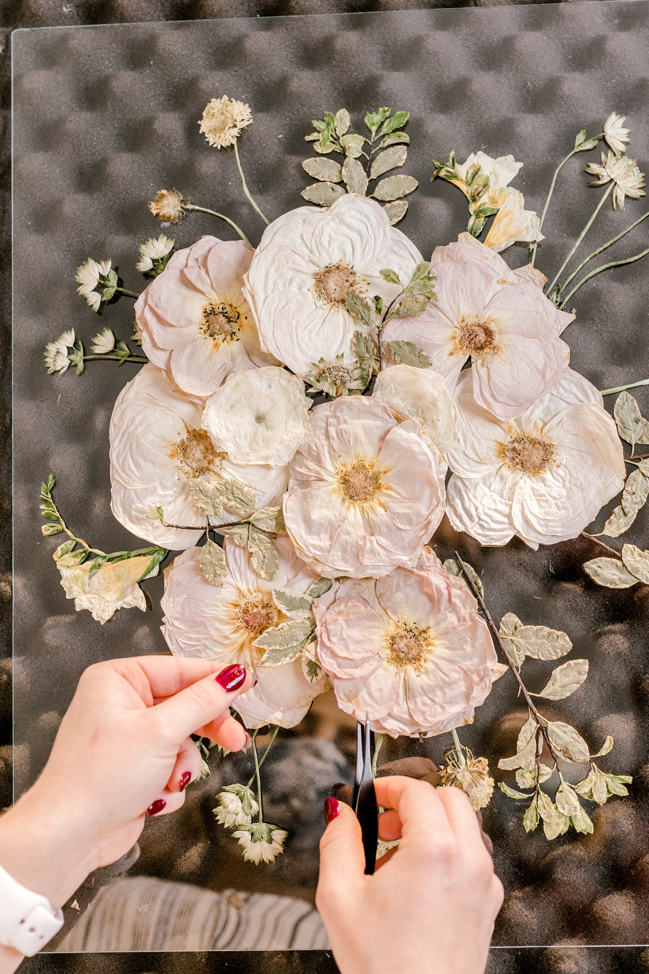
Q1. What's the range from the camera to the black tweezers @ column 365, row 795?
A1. Around 46.8 cm.

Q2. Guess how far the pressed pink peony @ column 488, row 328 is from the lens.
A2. It's roughly 48.5 cm from the lens.

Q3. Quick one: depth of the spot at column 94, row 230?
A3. Around 53.7 cm.

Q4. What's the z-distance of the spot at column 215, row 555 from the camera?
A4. It's 49.6 cm away.

